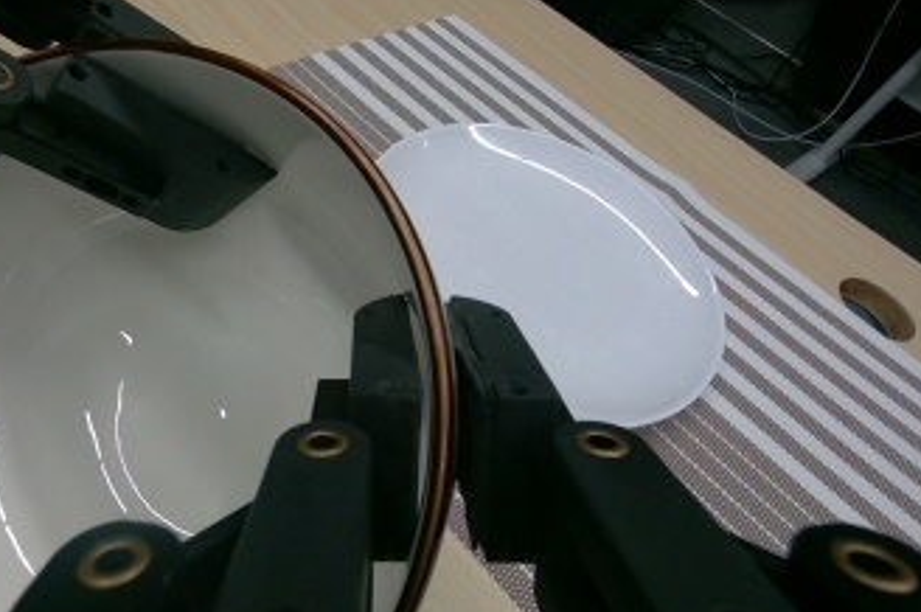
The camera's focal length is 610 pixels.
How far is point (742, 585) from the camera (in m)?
0.05
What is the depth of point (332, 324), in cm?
13.5
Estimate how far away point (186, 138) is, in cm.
9.4
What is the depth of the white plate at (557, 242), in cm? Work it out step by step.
True span ≈ 20.0 cm
Edge pixels: (426, 133), (704, 387)
Span in the image = √((704 - 426)² + (387 - 133)²) = 377 px
Depth = focal length × true span / span in the image = 610 × 20.0 / 377 = 32.4 cm
